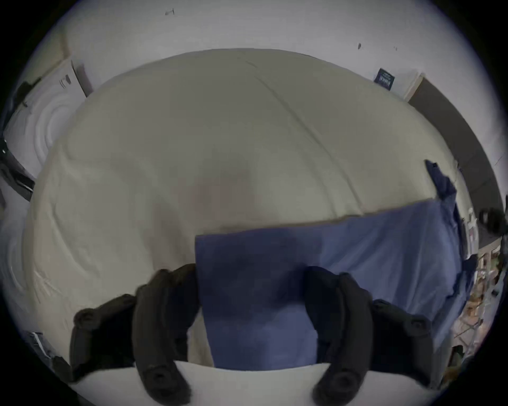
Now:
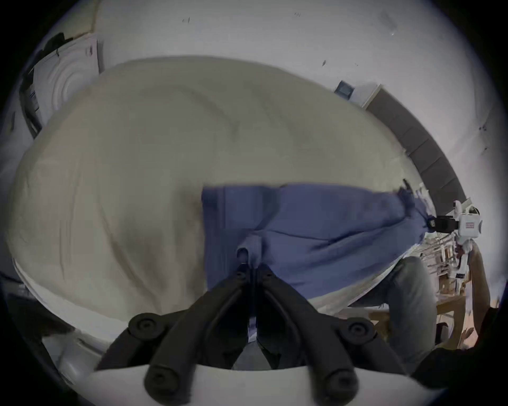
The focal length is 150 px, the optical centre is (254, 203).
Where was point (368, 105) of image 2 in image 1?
[411, 97]
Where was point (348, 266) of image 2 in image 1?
out of view
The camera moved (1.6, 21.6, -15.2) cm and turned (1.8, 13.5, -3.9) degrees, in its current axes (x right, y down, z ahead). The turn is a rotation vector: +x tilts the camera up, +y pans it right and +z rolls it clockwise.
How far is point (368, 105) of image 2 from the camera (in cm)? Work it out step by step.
In image 1: (411, 97)
Lens distortion: too large to triangulate
Depth ≈ 92.0 cm
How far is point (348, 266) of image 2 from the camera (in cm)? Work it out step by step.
In image 1: out of view, so can't triangulate
Depth ≈ 18.3 cm
